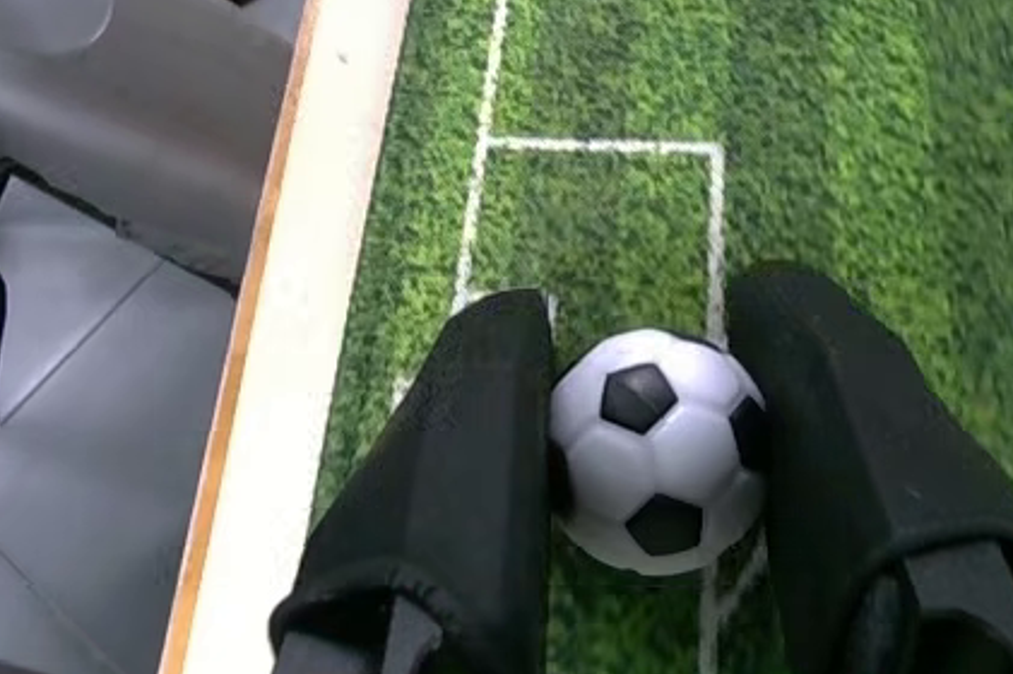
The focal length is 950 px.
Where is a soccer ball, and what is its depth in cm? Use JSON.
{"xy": [662, 451], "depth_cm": 7.7}
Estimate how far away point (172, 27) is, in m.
0.342
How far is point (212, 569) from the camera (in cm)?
10.0
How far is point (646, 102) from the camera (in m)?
0.118
